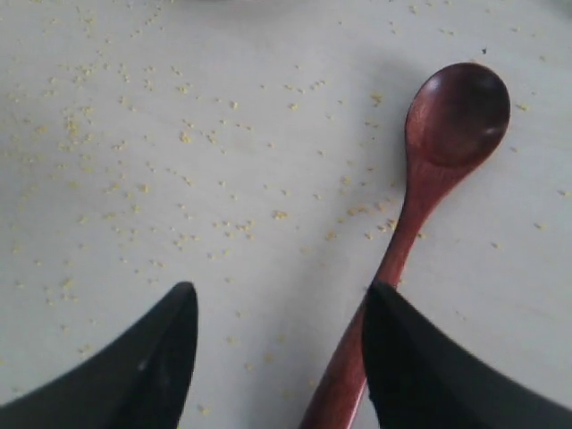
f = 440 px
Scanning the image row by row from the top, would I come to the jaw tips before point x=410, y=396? Yes
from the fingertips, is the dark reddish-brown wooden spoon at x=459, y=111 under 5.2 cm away No
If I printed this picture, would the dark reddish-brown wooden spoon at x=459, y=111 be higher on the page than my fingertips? Yes
